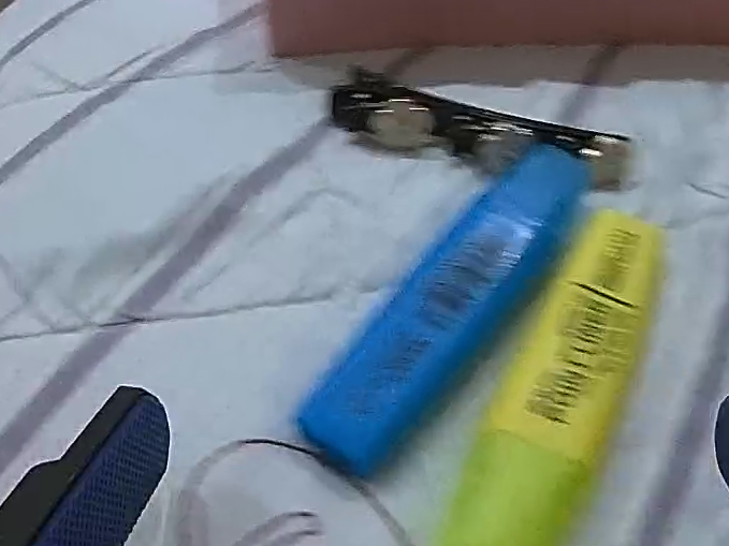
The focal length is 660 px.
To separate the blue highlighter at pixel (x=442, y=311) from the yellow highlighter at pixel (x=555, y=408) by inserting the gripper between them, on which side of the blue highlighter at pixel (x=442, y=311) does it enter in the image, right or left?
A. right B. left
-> A
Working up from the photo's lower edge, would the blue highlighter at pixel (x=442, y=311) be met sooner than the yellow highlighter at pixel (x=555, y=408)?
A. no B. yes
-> A
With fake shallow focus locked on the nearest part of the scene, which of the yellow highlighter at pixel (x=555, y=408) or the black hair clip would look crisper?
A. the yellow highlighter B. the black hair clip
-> A
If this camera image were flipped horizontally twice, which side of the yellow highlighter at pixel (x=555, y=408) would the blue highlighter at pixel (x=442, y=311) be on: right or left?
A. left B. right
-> A
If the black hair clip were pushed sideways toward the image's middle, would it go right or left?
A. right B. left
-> B
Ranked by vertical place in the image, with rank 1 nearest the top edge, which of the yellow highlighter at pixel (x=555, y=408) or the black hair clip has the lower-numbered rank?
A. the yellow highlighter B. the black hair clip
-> B
